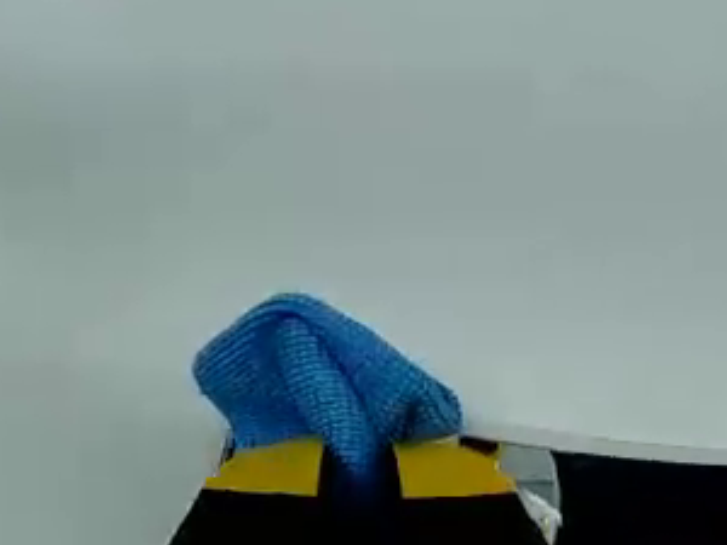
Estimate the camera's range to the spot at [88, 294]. approximately 186 millimetres
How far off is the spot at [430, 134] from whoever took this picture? approximately 178 millimetres
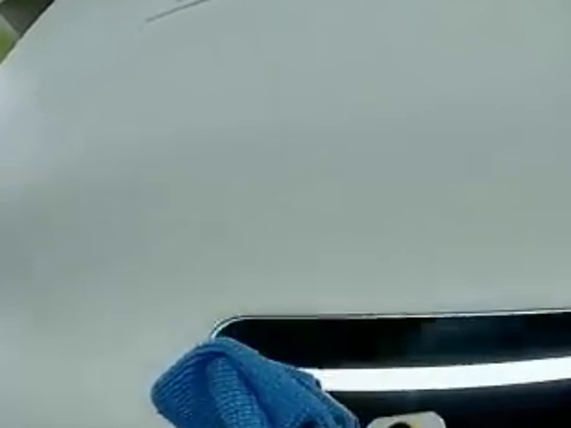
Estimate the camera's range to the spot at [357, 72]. approximately 222 millimetres
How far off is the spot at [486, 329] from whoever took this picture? approximately 125 millimetres
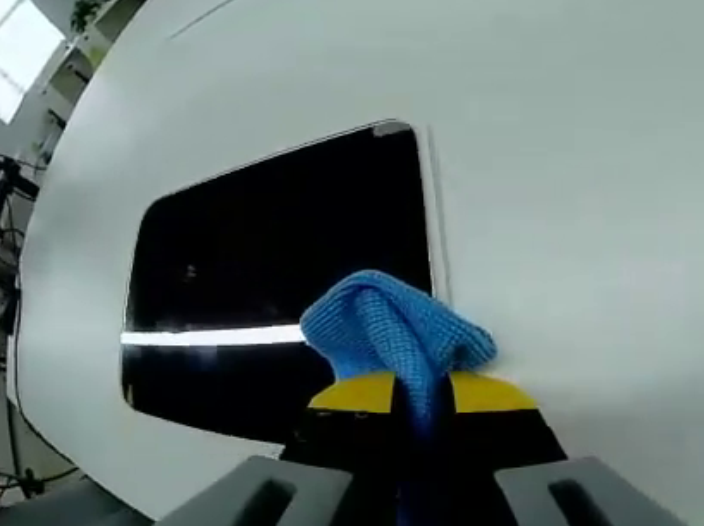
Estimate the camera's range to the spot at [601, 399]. approximately 105 millimetres
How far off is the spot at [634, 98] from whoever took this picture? approximately 126 millimetres
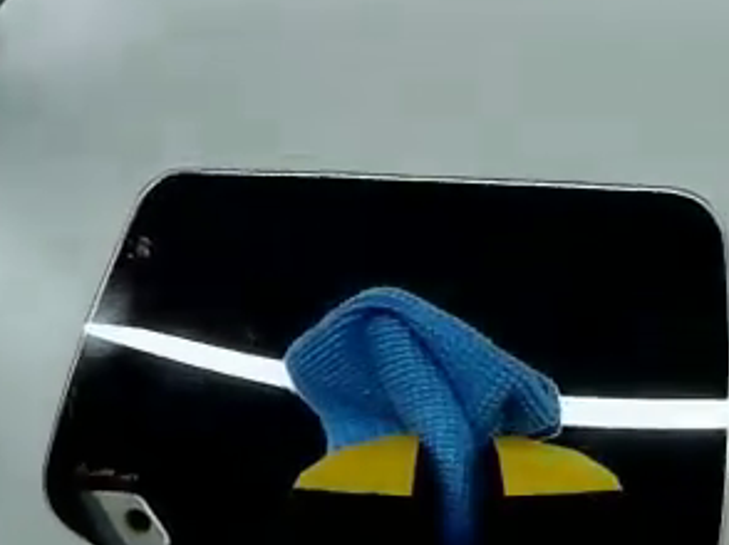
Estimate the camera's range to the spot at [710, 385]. approximately 119 millimetres
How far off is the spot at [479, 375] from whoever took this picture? approximately 105 millimetres
